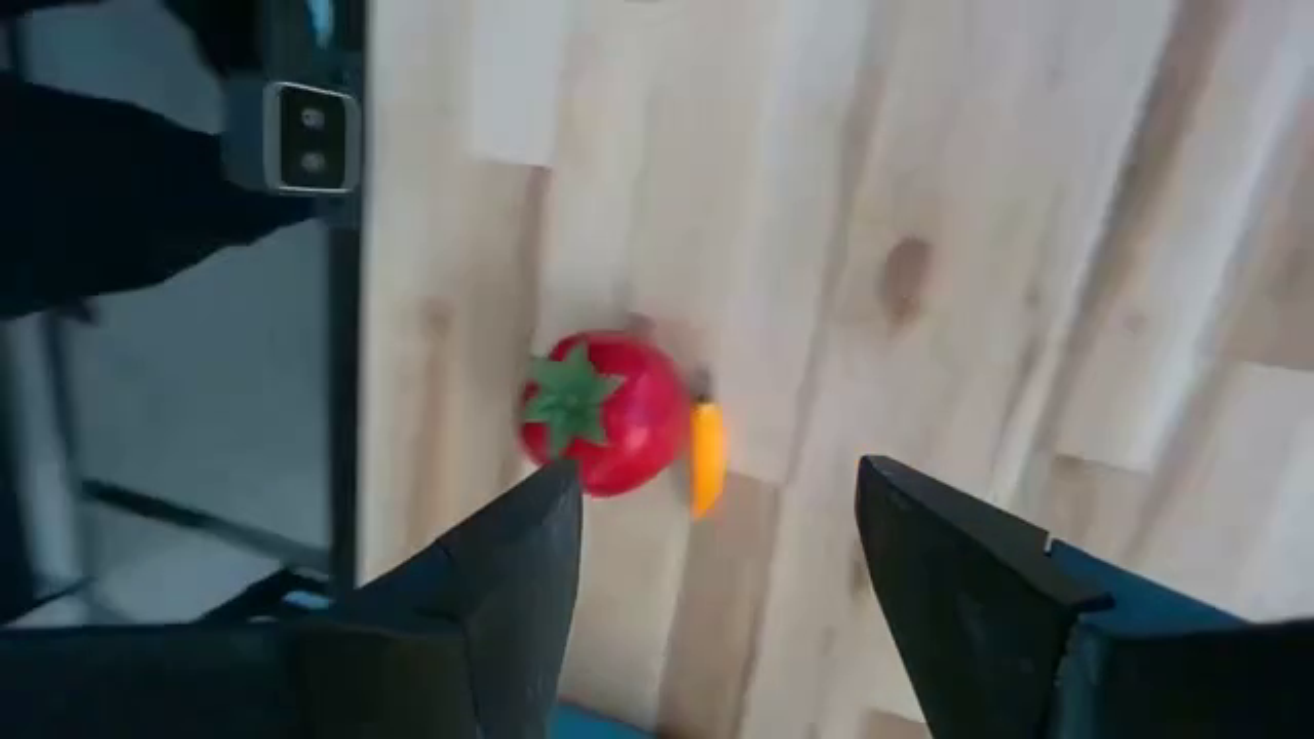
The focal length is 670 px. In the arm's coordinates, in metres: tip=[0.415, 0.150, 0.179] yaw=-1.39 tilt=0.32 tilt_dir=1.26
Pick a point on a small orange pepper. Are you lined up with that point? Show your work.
Small orange pepper: at (705, 456)
Spot straight below the gripper: (814, 328)
Gap right in the picture ≈ -0.044 m
Gap up in the picture ≈ -0.058 m
Picture right, in the arm's axes = (cos(yaw), sin(yaw)) = (cos(-1.39), sin(-1.39)) = (0.180, -0.984)
Picture up, in the arm's axes = (-sin(yaw), cos(yaw)) = (0.984, 0.180)
Move = gap right × picture right + gap up × picture up = -0.044 × (0.180, -0.984) + (-0.058) × (0.984, 0.180) = (-0.065, 0.033) m
Target = tip + move = (0.415, 0.150) + (-0.065, 0.033) = (0.350, 0.183) m
Distance to move = √((-0.065)² + 0.033²) = 0.073 m
Lined up (within 0.02 m)? 0.073 ≥ 0.02, so no
